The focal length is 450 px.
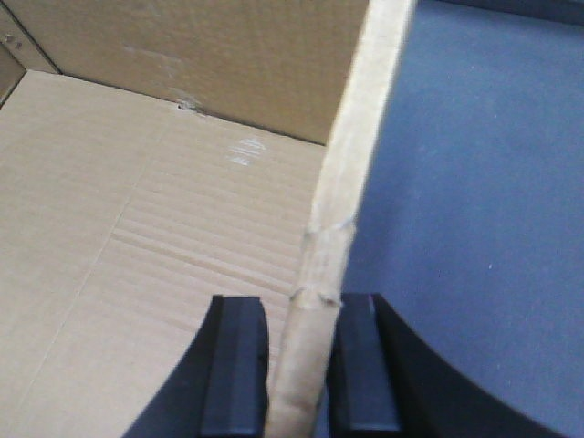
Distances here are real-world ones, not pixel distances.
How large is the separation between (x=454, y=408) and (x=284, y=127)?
0.280 metres

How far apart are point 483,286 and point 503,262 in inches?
1.53

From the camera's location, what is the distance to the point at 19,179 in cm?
33.7

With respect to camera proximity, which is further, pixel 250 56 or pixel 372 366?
pixel 250 56

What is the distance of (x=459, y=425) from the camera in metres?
0.063

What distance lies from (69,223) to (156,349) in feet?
0.368

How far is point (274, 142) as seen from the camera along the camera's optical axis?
1.116 feet

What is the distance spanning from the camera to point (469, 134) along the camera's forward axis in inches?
23.15

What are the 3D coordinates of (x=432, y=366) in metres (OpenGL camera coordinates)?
(0.024, -0.028, -0.079)

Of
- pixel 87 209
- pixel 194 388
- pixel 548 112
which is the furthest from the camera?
pixel 548 112

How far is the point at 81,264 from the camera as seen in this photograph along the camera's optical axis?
30.6cm

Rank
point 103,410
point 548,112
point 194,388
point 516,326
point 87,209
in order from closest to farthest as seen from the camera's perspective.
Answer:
point 194,388
point 103,410
point 87,209
point 516,326
point 548,112

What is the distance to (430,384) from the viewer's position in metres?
0.074

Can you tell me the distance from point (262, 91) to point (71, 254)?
169mm

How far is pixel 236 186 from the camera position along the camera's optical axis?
0.325m

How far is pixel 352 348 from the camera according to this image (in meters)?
0.090

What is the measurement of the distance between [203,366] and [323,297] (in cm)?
2.7

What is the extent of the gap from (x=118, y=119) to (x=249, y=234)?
0.144 m

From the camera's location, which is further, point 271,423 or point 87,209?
point 87,209

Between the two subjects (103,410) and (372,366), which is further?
(103,410)

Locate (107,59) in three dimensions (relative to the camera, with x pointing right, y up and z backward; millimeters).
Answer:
(-134, 103, -330)

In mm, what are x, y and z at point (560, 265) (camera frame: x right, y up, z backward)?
(291, -68, -498)

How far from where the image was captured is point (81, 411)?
26.6 cm
